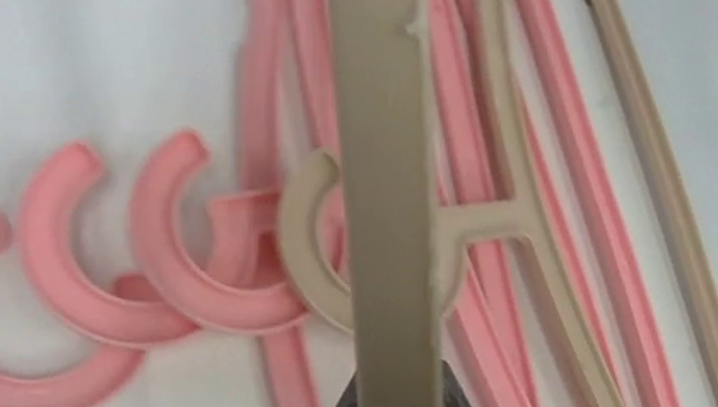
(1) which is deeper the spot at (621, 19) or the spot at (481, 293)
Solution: The spot at (621, 19).
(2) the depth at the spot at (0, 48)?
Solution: ~28.6 cm.
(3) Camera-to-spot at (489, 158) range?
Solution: ~33.4 cm.
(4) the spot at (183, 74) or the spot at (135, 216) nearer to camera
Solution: The spot at (135, 216).
